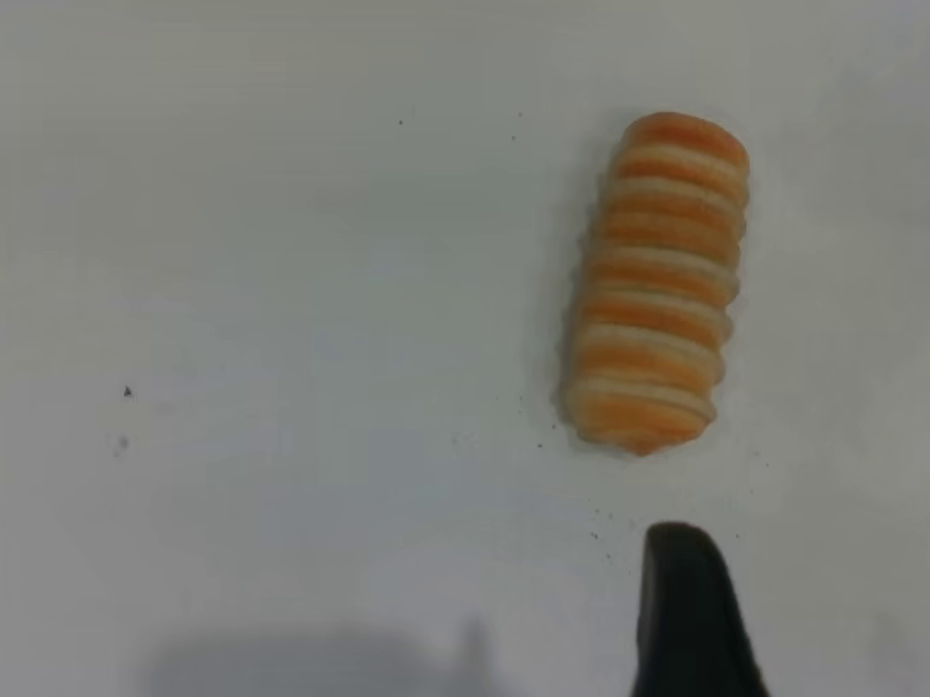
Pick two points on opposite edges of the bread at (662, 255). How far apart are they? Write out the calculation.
Actual size ≈ 14.7 cm
Opposite edges: (626, 451), (688, 116)
Size in the image = √((688 - 626)² + (451 - 116)²) = 341 px
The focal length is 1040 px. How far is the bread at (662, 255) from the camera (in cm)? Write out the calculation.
Distance = focal length × actual size / size in the image = 1040 × 14.7 / 341 = 44.8 cm
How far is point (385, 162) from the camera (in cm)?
45.6
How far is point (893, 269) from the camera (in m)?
0.47
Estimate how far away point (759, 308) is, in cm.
46.1
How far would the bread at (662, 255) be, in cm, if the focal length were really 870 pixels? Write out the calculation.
Distance = focal length × actual size / size in the image = 870 × 14.7 / 341 = 37.5 cm
